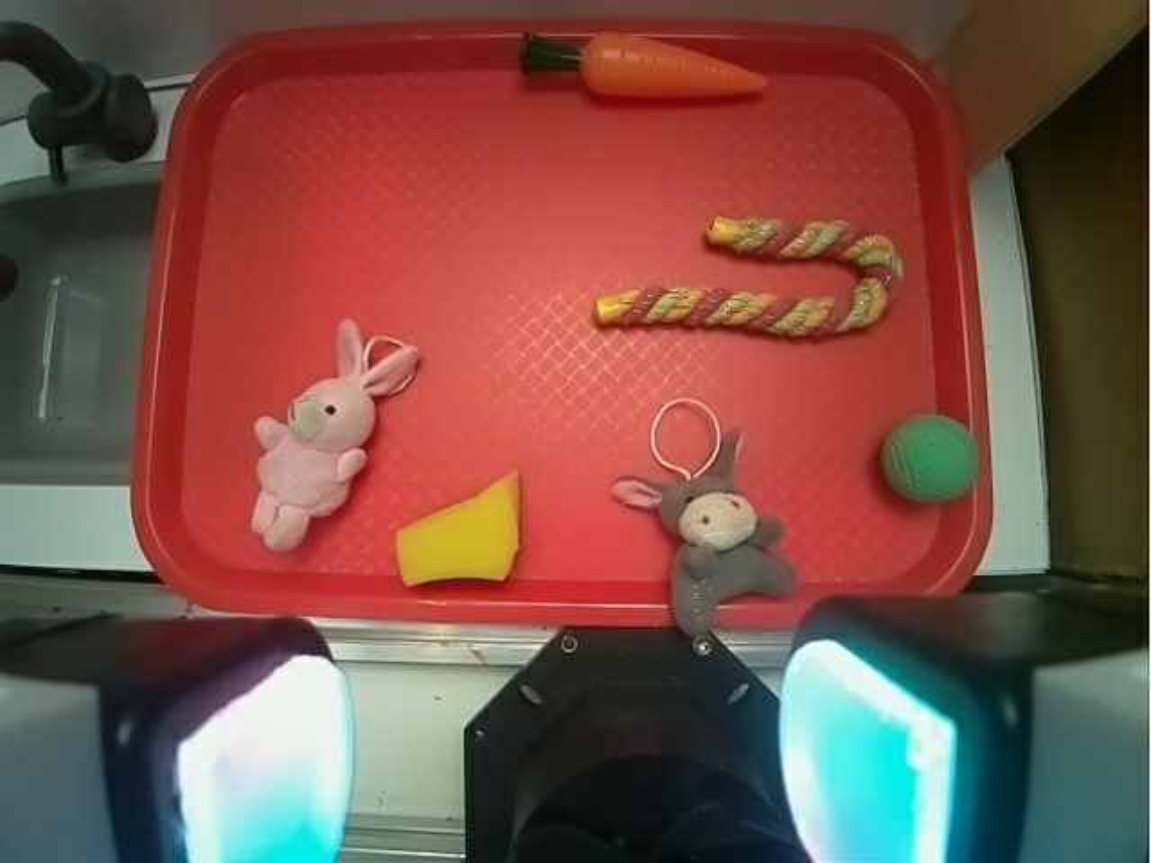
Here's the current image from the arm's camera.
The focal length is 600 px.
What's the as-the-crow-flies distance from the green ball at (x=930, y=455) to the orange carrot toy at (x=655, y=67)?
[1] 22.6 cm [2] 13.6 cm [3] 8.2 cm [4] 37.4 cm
1
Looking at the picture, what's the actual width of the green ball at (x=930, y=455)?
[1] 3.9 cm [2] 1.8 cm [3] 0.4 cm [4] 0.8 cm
1
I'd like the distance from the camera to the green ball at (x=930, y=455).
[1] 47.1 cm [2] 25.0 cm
2
